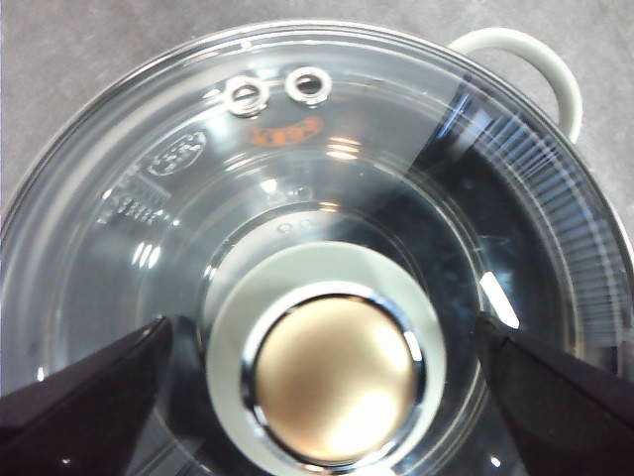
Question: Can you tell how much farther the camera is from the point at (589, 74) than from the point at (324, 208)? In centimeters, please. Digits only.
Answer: 8.3

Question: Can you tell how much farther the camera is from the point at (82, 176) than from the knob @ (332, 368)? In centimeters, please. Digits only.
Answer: 6.2

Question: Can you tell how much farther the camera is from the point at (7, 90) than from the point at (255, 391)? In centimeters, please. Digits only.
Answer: 20.6

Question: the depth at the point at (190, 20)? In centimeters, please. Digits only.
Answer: 32.1

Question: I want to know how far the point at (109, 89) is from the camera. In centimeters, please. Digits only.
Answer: 16.7

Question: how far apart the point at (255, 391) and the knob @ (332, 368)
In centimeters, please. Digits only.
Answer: 1.9

